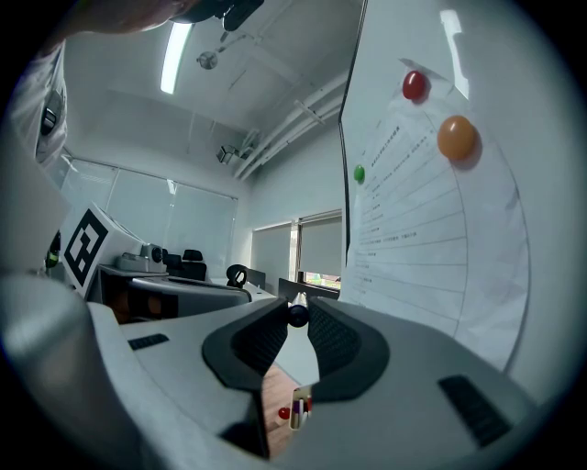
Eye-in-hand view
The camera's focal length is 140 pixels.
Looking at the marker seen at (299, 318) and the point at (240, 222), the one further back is the point at (240, 222).
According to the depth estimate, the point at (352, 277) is 0.2 m from the camera.
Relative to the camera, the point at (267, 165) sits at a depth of 2.5 m.
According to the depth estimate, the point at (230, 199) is 2.6 m from the camera.
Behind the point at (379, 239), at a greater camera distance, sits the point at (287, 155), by 1.9 m.
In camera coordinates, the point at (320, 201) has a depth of 1.5 m.
